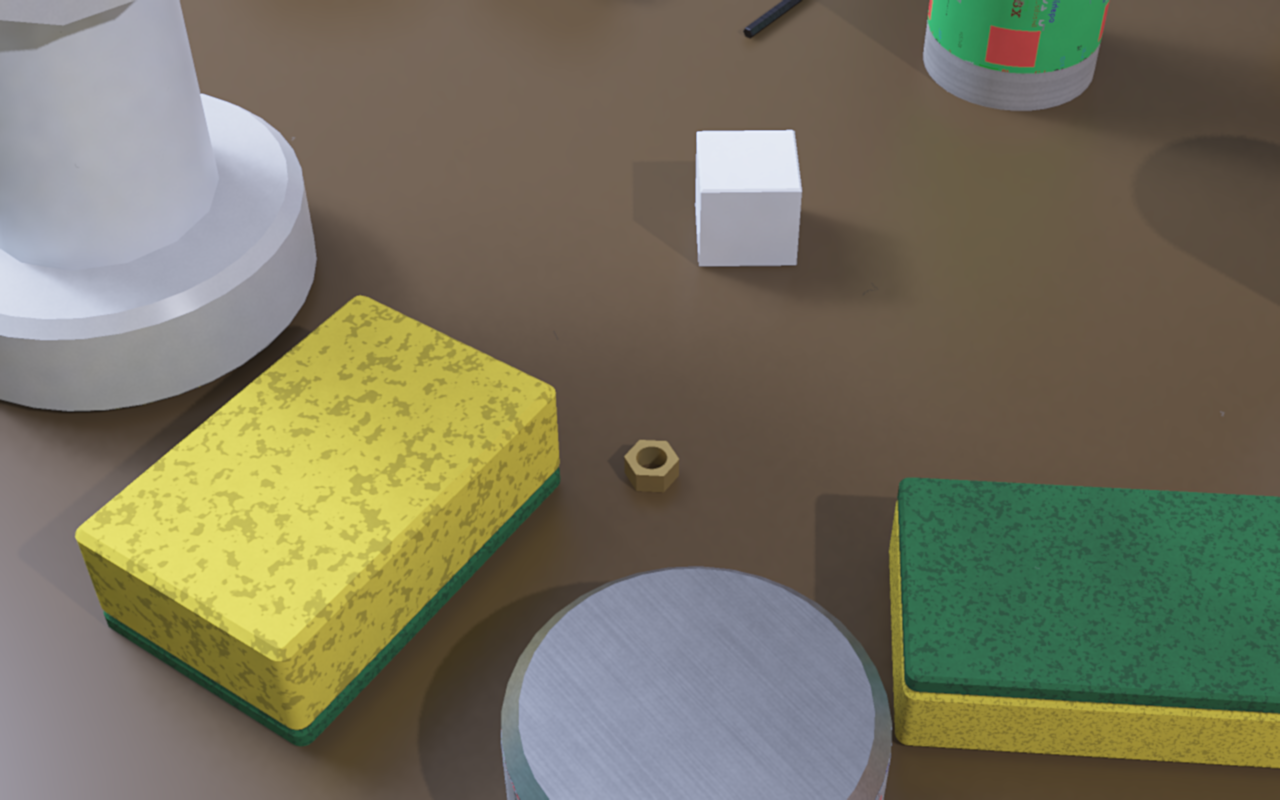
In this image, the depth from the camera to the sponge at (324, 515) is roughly 0.409 m.
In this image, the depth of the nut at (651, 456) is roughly 0.468 m.
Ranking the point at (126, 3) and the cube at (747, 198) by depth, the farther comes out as the cube at (747, 198).
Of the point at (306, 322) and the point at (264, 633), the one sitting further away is the point at (306, 322).
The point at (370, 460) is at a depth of 0.422 m.
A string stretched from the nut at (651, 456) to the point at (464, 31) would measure 0.225 m.
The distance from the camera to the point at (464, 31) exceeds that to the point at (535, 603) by 0.186 m.
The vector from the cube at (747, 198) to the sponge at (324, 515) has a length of 0.171 m.
